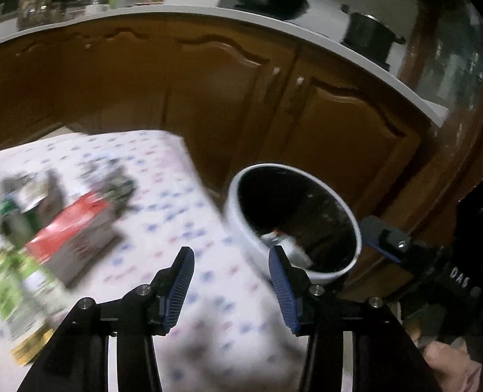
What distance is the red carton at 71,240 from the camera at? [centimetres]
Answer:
The camera is 12.4 cm from the red carton at 71,240.
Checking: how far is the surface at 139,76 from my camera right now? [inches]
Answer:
It's 25.9 in away.
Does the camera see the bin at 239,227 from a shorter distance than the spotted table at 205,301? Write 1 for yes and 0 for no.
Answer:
0
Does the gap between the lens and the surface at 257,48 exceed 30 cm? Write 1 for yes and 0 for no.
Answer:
1
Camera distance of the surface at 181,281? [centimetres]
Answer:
Somewhere near 9.5 cm.
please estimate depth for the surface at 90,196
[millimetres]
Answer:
The camera is 154 mm from the surface at 90,196.
